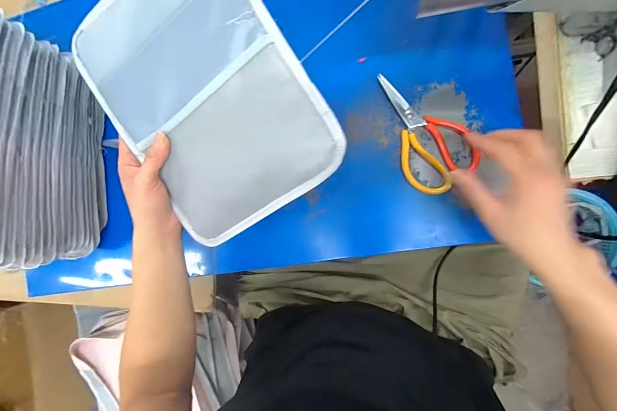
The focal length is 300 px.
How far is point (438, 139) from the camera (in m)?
0.430
